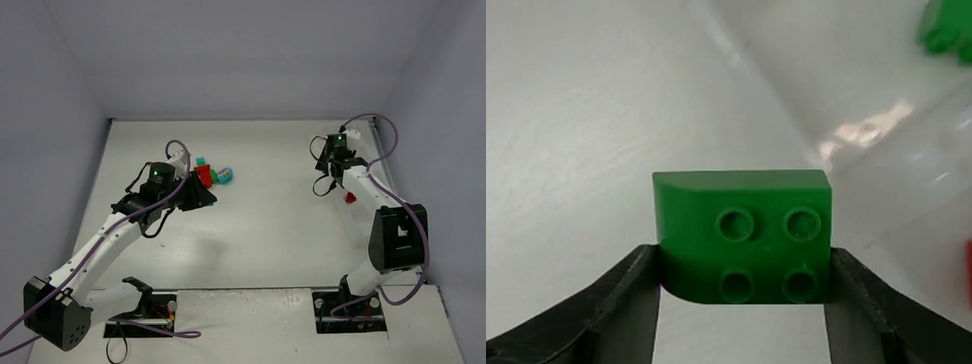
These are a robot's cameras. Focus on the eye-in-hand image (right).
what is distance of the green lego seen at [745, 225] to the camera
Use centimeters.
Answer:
12.9 centimeters.
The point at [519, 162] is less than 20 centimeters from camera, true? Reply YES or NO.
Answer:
NO.
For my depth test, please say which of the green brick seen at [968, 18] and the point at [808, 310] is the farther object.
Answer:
The point at [808, 310].
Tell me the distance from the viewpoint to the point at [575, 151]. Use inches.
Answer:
10.1 inches.
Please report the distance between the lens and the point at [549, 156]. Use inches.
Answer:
10.2 inches.
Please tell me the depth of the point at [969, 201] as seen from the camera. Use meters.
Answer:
0.237 meters.
